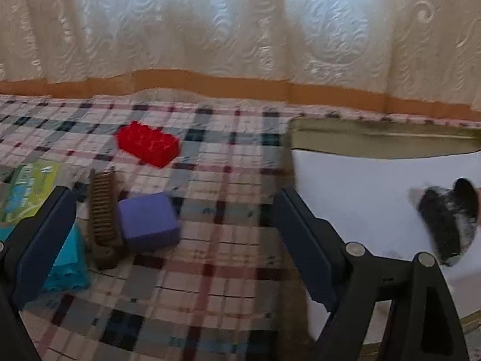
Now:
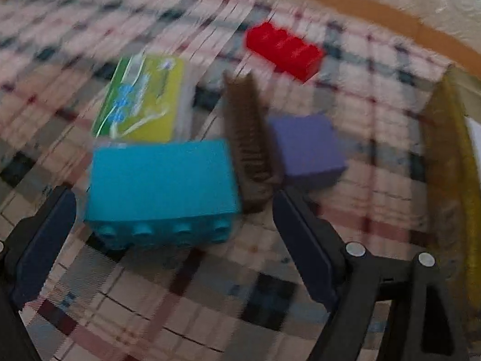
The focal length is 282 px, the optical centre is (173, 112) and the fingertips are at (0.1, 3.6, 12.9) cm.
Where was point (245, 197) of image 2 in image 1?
[95, 257]
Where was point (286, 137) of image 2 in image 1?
[126, 211]
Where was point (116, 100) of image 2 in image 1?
[11, 197]
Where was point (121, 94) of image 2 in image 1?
[14, 193]
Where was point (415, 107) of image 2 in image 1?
[275, 164]
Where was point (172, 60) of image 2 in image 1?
[52, 166]
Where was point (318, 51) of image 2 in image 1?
[175, 138]
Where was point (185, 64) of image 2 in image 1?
[62, 167]
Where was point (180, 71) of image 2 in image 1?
[54, 174]
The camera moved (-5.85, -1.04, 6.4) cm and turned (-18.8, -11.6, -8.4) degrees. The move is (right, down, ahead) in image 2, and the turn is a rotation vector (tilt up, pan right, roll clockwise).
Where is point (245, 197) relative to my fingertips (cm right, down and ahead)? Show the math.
In image 1: (95, 257)
Lens distortion: too large to triangulate
Depth ≈ 12.6 cm
Right of the camera ≈ 3.4 cm
Down from the camera ≈ 4.0 cm
Offset = (right, down, depth) - fingertips = (3.4, 4.0, 12.6) - (0.1, 3.6, 12.9) = (3.3, 0.4, -0.3) cm
Between the fingers? maybe
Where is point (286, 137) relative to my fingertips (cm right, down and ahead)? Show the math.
In image 1: (126, 211)
Lens distortion: too large to triangulate
Depth ≈ 14.4 cm
Right of the camera ≈ 6.1 cm
Down from the camera ≈ 1.3 cm
Offset = (right, down, depth) - fingertips = (6.1, 1.3, 14.4) - (0.1, 3.6, 12.9) = (6.0, -2.3, 1.5) cm
Between the fingers? no
